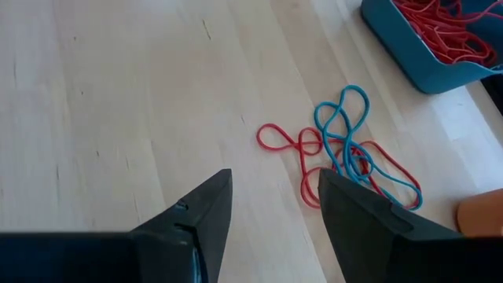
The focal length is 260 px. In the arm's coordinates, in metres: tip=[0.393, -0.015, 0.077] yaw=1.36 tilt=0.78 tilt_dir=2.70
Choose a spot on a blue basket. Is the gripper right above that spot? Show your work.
Blue basket: pixel (435, 77)
Where the gripper would land: (240, 211)
Offset right in the image ≈ 0.188 m
Offset up in the image ≈ 0.131 m
Image right, in the arm's axes = (cos(yaw), sin(yaw)) = (cos(1.36), sin(1.36)) = (0.209, 0.978)
Image up, in the arm's axes = (-sin(yaw), cos(yaw)) = (-0.978, 0.209)
Move = offset right * image right + offset up * image up = 0.188 * (0.209, 0.978) + 0.131 * (-0.978, 0.209) = (-0.089, 0.211) m
New position = tip + move = (0.393, -0.015) + (-0.089, 0.211) = (0.304, 0.196) m
Distance to move = sqrt((-0.089)^2 + 0.211^2) = 0.229 m
Lined up (within 0.02 m)? 0.229 >= 0.02, so no
